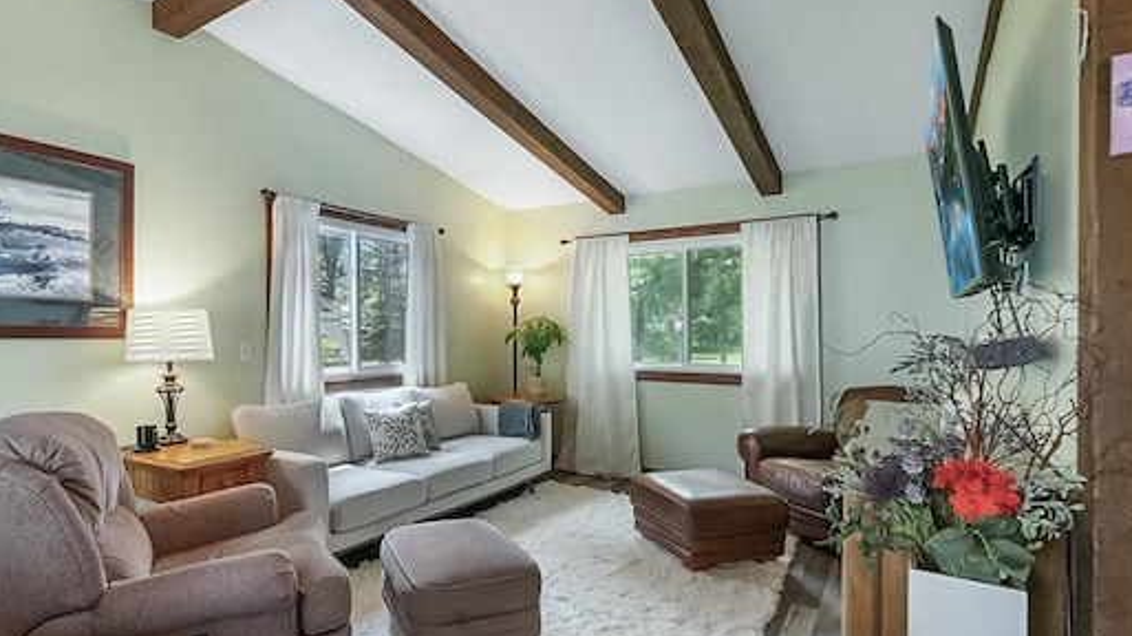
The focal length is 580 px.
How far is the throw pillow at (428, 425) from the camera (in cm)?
394.1
